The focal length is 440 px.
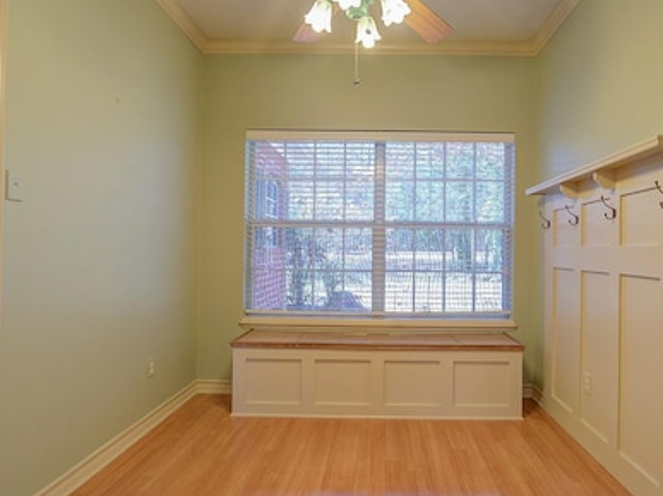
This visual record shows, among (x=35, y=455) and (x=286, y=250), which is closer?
(x=35, y=455)

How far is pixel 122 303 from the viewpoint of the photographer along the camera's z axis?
2640 millimetres

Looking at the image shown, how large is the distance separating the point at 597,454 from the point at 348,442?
141 cm

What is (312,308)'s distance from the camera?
367 centimetres

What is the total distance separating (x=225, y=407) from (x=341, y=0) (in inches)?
111

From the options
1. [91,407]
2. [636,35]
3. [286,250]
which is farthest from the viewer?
[286,250]

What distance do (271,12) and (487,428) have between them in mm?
3211

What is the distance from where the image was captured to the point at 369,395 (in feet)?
10.2

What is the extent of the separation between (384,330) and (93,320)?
202 centimetres

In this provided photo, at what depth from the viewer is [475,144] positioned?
3.50m

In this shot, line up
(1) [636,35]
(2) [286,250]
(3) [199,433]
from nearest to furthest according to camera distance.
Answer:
(1) [636,35] → (3) [199,433] → (2) [286,250]

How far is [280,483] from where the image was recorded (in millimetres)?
2249

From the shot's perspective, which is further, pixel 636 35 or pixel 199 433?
pixel 199 433

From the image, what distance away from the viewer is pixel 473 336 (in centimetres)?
329

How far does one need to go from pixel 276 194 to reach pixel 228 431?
1.83 m

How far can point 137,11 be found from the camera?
2.76m

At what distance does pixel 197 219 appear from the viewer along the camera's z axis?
3.70 m

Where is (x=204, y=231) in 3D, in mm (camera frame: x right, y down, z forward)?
(-1011, -134, 3735)

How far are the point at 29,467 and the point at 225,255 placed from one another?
197 centimetres

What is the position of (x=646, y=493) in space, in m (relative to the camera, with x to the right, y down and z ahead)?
(1.43, 1.11, 1.84)

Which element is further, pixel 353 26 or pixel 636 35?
pixel 353 26

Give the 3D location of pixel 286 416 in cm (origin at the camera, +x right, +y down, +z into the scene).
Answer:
(-29, 118, 313)

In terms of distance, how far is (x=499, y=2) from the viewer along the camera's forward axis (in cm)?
281
